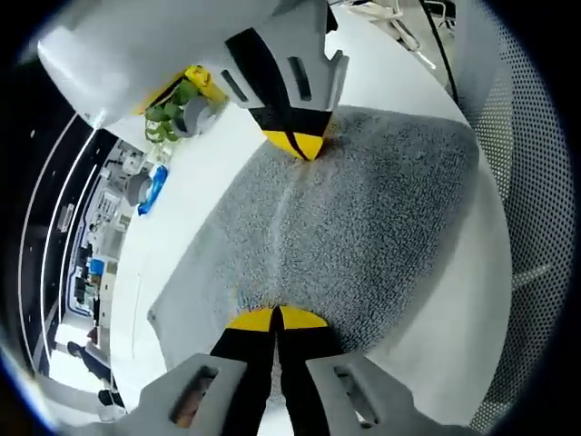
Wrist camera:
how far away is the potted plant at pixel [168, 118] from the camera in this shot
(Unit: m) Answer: About 0.449 m from the camera.
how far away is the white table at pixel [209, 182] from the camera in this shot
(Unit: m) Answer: About 0.277 m from the camera.
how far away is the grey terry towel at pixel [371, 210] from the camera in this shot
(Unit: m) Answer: About 0.105 m from the camera.
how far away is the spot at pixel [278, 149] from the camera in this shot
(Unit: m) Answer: About 0.172 m from the camera.
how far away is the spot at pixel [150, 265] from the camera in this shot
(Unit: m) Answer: About 0.330 m from the camera.
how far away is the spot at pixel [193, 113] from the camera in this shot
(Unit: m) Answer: About 0.389 m from the camera.
